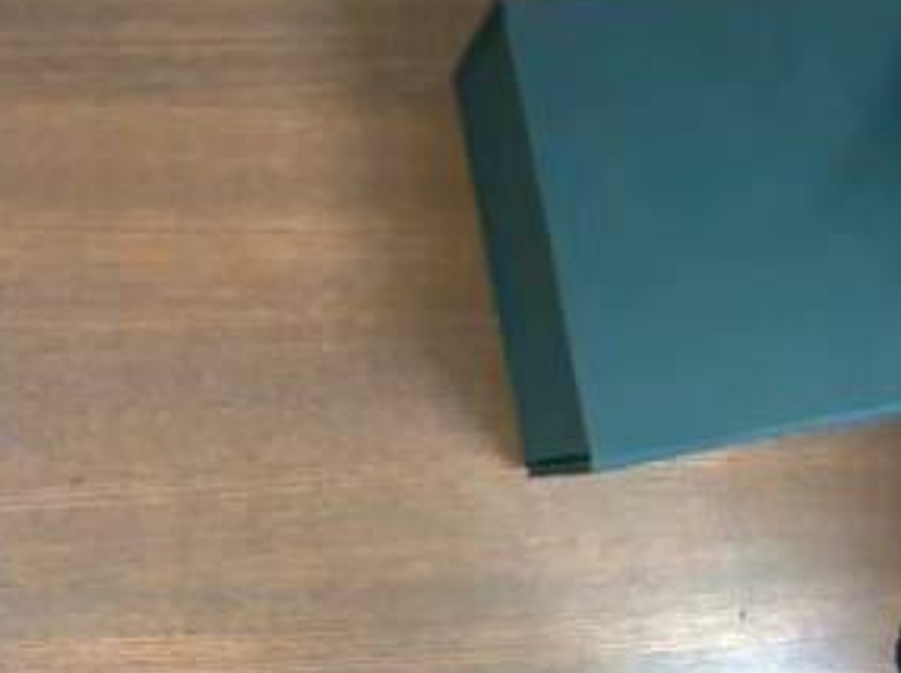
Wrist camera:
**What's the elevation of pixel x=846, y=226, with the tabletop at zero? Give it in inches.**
It's 3.3 inches up.

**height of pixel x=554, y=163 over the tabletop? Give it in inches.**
It's 3.3 inches up.

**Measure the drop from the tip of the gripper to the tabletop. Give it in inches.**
I'd estimate 13.1 inches.

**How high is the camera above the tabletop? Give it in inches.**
The camera is at 17.0 inches.

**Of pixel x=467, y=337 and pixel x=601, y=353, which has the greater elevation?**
Pixel x=601, y=353 is higher.

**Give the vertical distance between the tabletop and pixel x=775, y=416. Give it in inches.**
Its height is 3.3 inches.

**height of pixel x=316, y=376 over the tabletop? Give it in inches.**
Its height is 0.0 inches.

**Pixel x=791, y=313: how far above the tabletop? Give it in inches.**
Its height is 3.3 inches.

